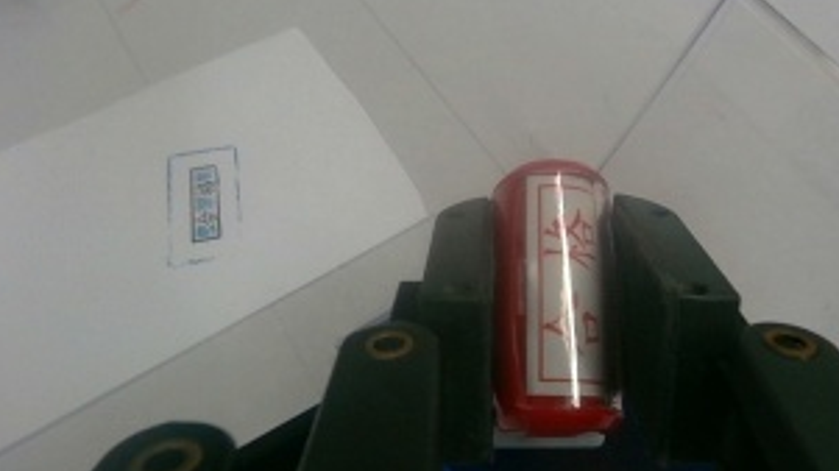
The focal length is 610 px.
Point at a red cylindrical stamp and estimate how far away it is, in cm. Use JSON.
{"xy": [553, 193], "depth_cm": 9.9}
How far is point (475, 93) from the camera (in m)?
0.24
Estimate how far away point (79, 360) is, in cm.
18.0
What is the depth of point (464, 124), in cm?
23.0
